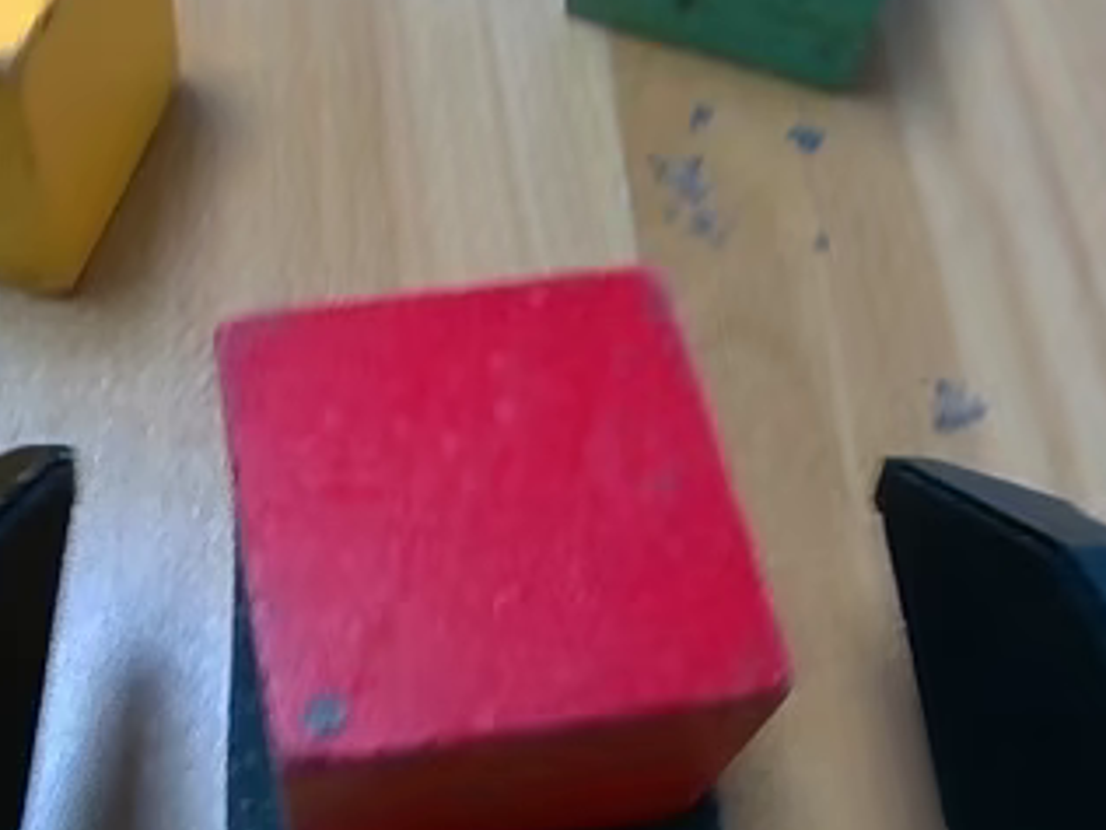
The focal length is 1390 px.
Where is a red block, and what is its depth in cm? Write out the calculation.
Location: (488, 523)
Edges: (251, 601), (746, 522)
Size in the image = √((746 - 251)² + (601 - 522)²) = 501 px
Actual size ≈ 4.2 cm
Distance = focal length × actual size / size in the image = 1390 × 4.2 / 501 = 11.7 cm
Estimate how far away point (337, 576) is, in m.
0.11
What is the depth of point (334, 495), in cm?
11.7
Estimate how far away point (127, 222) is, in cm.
17.8
